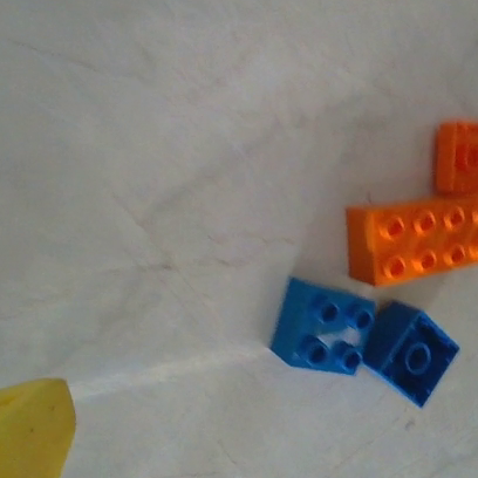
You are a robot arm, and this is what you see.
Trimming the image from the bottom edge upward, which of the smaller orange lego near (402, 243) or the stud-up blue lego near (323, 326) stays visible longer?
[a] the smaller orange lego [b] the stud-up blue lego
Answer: a
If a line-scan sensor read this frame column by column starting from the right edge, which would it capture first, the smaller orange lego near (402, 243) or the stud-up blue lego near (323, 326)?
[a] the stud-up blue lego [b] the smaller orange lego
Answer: b
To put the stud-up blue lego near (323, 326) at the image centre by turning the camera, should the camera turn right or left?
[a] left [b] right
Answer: b
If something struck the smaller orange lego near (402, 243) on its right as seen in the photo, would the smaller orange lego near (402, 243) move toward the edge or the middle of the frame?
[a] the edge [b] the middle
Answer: b
